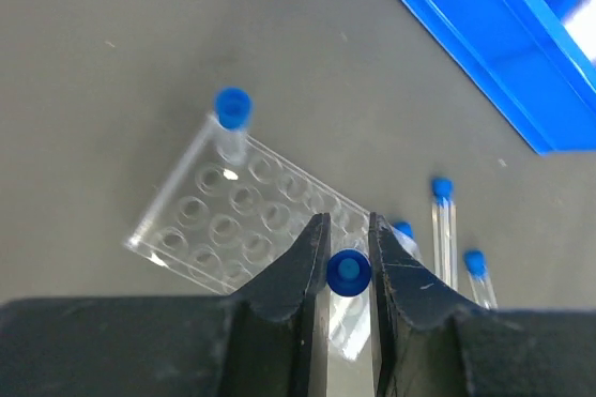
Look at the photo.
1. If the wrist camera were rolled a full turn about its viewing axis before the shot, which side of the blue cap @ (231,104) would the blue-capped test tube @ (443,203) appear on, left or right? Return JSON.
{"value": "right"}
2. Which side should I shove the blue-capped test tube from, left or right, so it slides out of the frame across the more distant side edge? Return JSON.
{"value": "right"}
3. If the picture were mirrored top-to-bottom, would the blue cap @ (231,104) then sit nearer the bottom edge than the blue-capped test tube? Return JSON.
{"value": "yes"}
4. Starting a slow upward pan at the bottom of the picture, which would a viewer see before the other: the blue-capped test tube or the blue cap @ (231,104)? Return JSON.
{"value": "the blue-capped test tube"}
